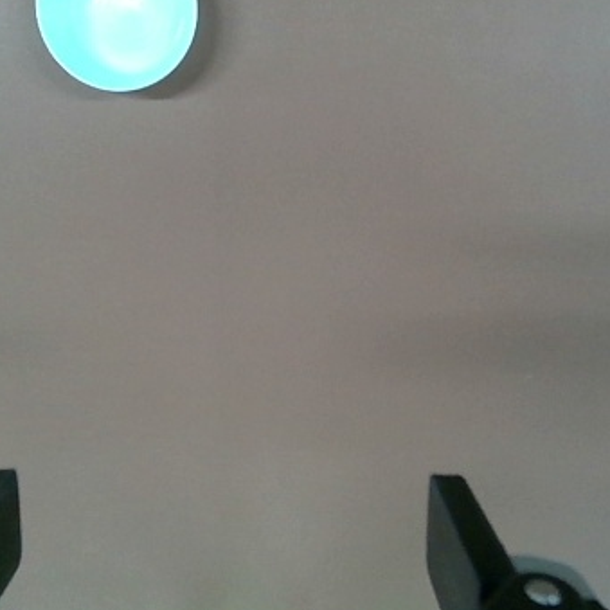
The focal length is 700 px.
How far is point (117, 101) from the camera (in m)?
0.57
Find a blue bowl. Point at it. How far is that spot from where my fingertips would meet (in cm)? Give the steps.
Where the fingertips would meet: pixel (230, 490), depth ~ 16.4 cm
Blue bowl: pixel (119, 4), depth ~ 54.3 cm
Ahead = object depth - fingertip depth = 54.3 - 16.4 = 37.9 cm
Right of the fingertips ~ -11.2 cm
Down from the fingertips ~ -24.1 cm
Distance = sqrt(ahead**2 + right**2 + down**2) = sqrt(37.9**2 + (-11.2)**2 + (-24.1)**2) = 46.3 cm
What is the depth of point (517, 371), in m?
0.61
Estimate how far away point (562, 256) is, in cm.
59.0
